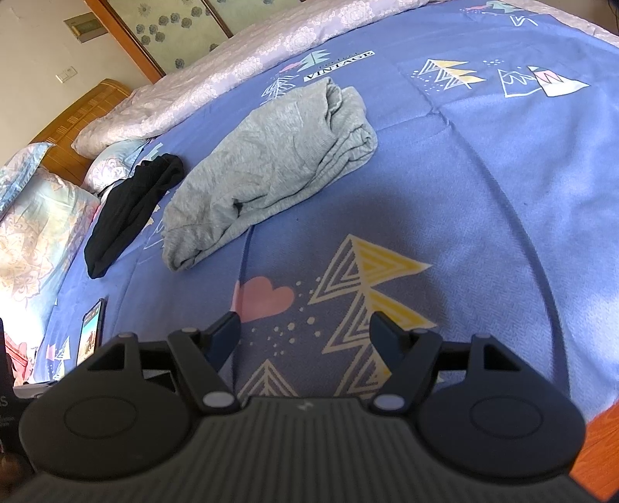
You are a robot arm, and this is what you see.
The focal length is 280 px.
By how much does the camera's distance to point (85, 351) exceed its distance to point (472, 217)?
147 mm.
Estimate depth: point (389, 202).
237 mm.
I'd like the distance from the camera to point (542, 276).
135 mm.
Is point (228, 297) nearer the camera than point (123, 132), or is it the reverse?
Point (228, 297).
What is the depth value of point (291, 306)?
220 mm.
